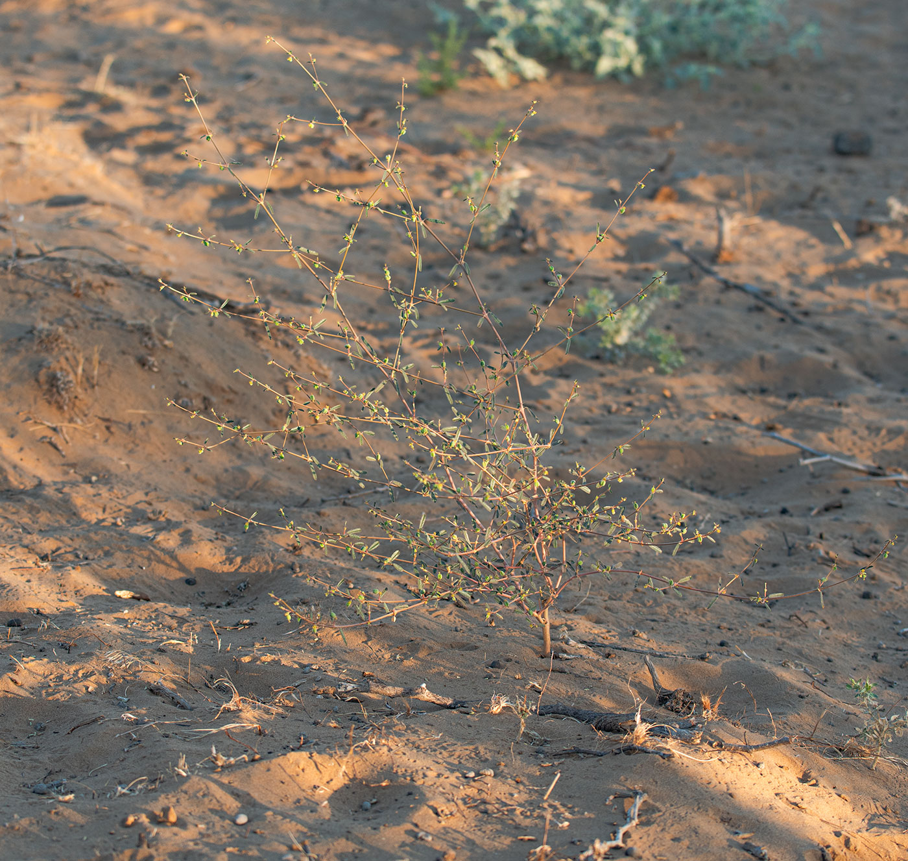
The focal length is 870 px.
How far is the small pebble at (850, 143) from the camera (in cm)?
768.4
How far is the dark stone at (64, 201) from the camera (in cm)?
569.5
